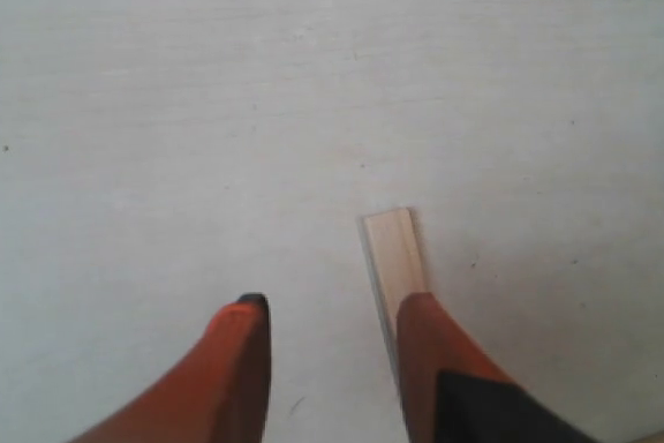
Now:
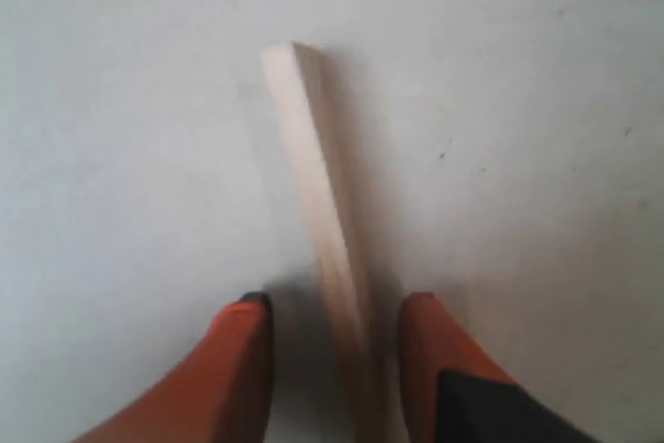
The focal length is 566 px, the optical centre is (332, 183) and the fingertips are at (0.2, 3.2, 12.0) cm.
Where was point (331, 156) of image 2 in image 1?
[414, 258]
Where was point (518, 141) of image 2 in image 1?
[513, 261]
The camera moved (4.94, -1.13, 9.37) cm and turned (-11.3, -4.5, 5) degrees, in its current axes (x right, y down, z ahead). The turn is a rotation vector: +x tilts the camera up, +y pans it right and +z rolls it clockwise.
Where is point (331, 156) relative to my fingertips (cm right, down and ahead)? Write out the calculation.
Same point in image 1: (414, 258)
Lens distortion: small
Corrected for the turn = (414, 258) rotated by (11.3, 4.5, -5) degrees = (461, 137)
Disparity in x = 461 - 331 = 130 px
Pixels from centre = 461 - 332 = 129 px
Depth = (focal length * move right - pixels from centre * move ahead) / disparity = (566 * 4.94 - 129 * 9.37) / 130 = (2796.04 - 1208.73) / 130 = 1587.31 / 130 = 12.2 cm
Right of the camera = (x - centre x) * depth / focal length = (331 - 332) * 12.2 / 566 = 0.0 cm
Down from the camera = (y - centre y) * depth / focal length = (156 - 183) * 12.2 / 566 = -0.6 cm
From the fingertips = (right, down, depth) - fingertips = (0.0, -0.6, 12.2) - (0.2, 3.2, 12.0) = (-0.2, -3.8, 0.2) cm
If I closed now, would that point be between the fingertips? no
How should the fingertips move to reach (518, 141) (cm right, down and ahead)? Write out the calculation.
Same point in image 1: (513, 261)
Lens distortion: small
Corrected for the turn = (513, 261) rotated by (11.3, 4.5, -5) degrees = (564, 131)
Disparity in x = 564 - 518 = 46 px
Pixels from centre = 564 - 332 = 232 px
Depth = (focal length * move right - pixels from centre * move ahead) / disparity = (566 * 4.94 - 232 * 9.37) / 46 = (2796.04 - 2173.84) / 46 = 622.2 / 46 = 13.5 cm
Right of the camera = (x - centre x) * depth / focal length = (518 - 332) * 13.5 / 566 = 4.4 cm
Down from the camera = (y - centre y) * depth / focal length = (141 - 183) * 13.5 / 566 = -1.0 cm
From the fingertips = (right, down, depth) - fingertips = (4.4, -1.0, 13.5) - (0.2, 3.2, 12.0) = (4.2, -4.2, 1.5) cm
If I closed now, would that point be between the fingertips? no
